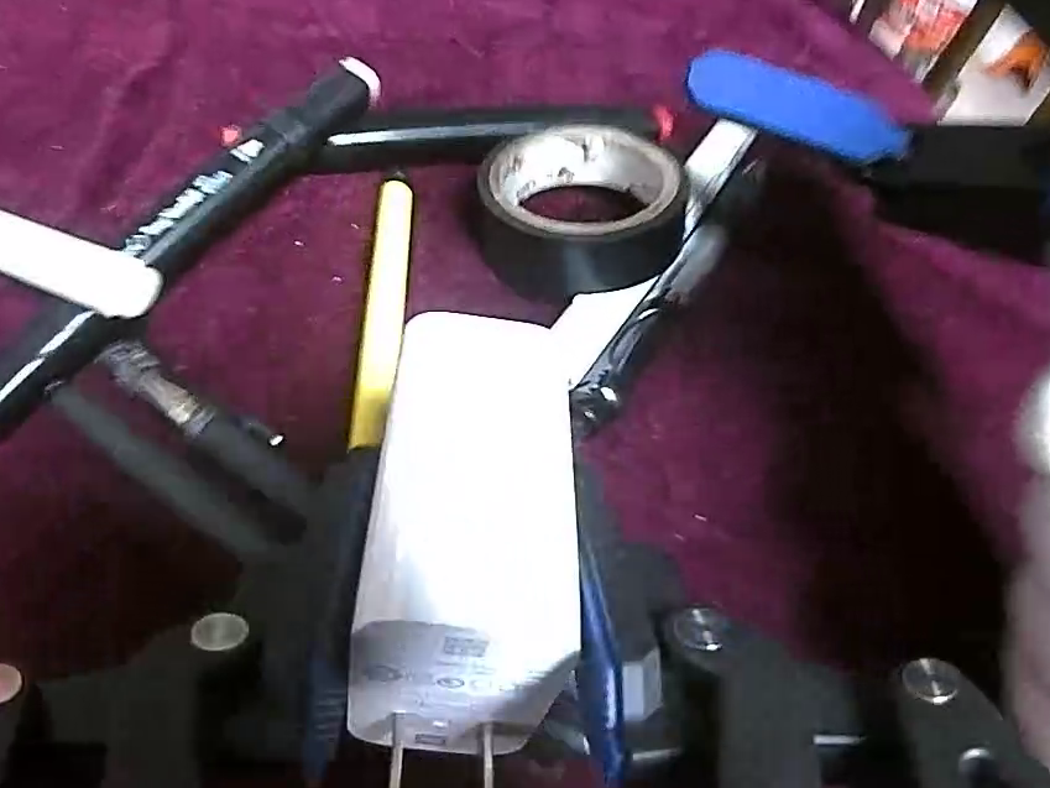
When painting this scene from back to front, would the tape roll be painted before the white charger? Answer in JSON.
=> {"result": "yes"}
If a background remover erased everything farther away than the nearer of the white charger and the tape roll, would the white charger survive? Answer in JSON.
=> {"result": "yes"}
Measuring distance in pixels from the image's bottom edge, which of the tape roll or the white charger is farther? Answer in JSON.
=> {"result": "the tape roll"}
